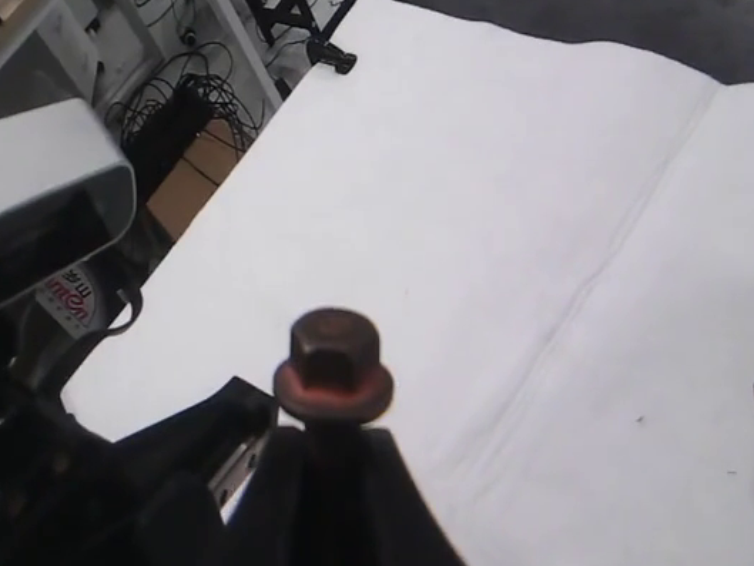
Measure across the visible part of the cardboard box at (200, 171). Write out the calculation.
Real size ≈ 27.6 cm
Endpoints: (160, 223), (230, 133)
Size in pixels = √((230 - 160)² + (223 - 133)²) = 114 px
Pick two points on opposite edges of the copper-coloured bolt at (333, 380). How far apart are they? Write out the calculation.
Real size ≈ 1.5 cm
Endpoints: (331, 419), (337, 310)
Size in pixels = √((337 - 331)² + (419 - 310)²) = 109 px
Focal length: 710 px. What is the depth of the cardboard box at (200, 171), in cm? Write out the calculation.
Distance = focal length · real size / size in pixels = 710 · 27.6 / 114 = 171.9 cm
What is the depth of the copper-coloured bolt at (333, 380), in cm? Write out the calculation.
Distance = focal length · real size / size in pixels = 710 · 1.5 / 109 = 9.8 cm
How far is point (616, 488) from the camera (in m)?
0.36
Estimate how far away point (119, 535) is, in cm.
15.4
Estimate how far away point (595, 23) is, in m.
0.56
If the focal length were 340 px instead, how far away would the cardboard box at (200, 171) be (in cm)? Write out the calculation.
Distance = focal length · real size / size in pixels = 340 · 27.6 / 114 = 82.3 cm
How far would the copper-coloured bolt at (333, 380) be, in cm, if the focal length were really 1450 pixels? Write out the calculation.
Distance = focal length · real size / size in pixels = 1450 · 1.5 / 109 = 20.0 cm
